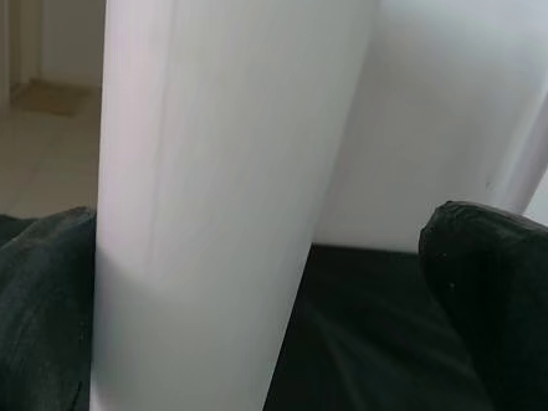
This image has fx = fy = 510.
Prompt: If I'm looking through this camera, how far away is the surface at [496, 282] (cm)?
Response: 7.7 centimeters

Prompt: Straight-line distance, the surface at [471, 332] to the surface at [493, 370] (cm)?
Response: 0.8 centimeters

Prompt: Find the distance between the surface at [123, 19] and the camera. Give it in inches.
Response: 2.6 inches

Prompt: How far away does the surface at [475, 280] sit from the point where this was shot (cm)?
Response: 8.3 centimeters

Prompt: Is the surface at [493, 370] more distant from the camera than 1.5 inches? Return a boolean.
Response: true

